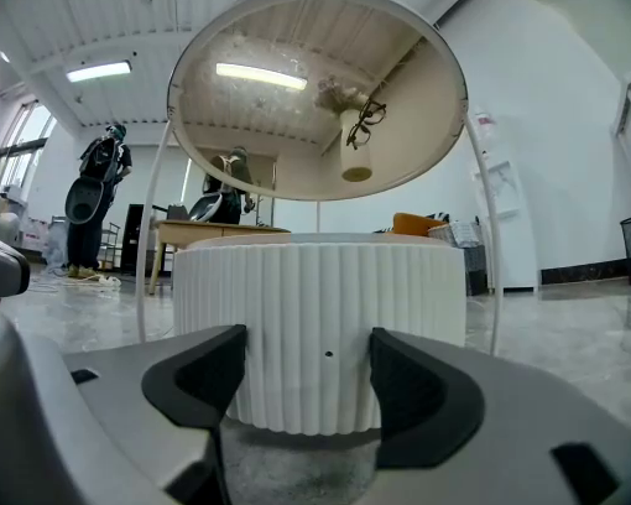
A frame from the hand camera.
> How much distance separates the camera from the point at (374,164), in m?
0.451 meters
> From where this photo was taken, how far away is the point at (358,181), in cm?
54.6 centimeters
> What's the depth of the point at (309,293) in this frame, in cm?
10.0 centimeters
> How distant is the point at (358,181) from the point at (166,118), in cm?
436.0 centimeters
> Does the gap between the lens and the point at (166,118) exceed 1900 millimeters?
Yes
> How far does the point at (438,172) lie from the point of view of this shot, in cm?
149.8 centimeters
